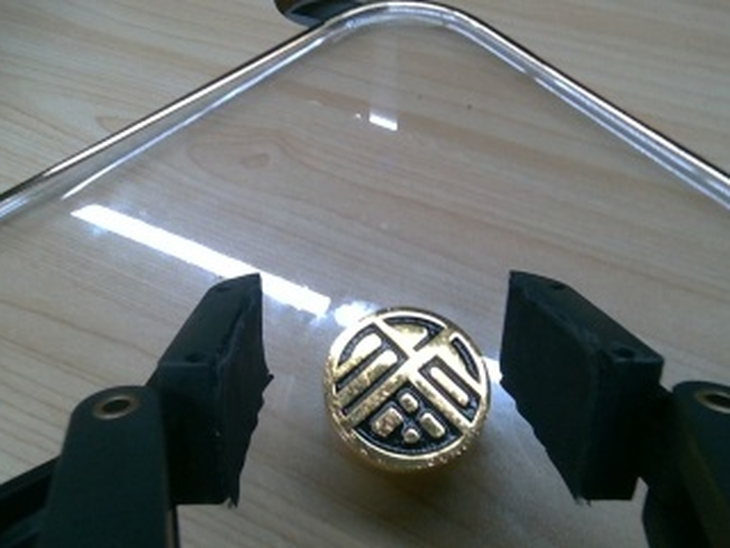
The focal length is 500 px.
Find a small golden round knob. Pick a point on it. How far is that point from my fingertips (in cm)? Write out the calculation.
Where the fingertips would meet: pixel (380, 302), depth: about 11.2 cm
Small golden round knob: pixel (407, 382), depth: about 10.1 cm
Ahead = object depth - fingertip depth = 10.1 - 11.2 = -1.1 cm
Right of the fingertips: about 0.5 cm
Down from the fingertips: about 1.6 cm
Total distance = sqrt(ahead^2 + right^2 + down^2) = sqrt((-1.1)^2 + 0.5^2 + 1.6^2) = 2.0 cm
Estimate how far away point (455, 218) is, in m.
0.152
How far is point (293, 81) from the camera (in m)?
0.184
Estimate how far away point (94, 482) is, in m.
0.051
